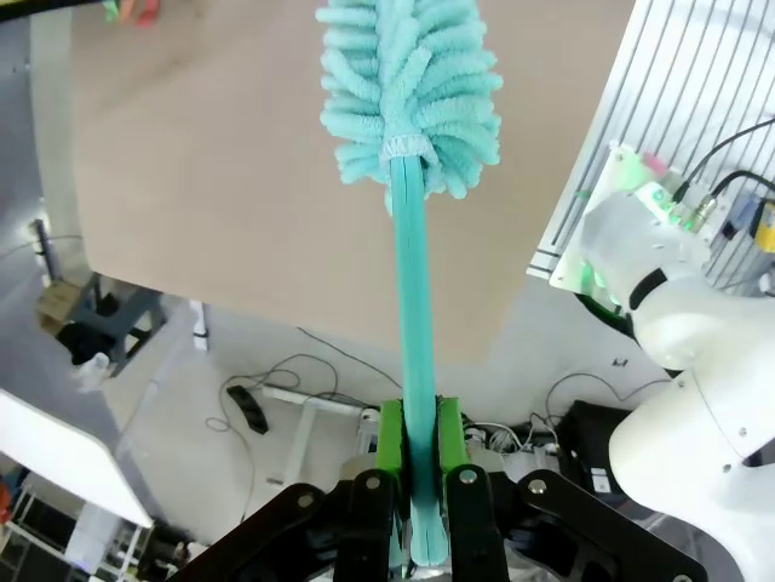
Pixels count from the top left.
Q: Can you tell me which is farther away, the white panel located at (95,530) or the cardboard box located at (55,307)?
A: the white panel
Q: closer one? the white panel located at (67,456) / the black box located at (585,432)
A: the white panel
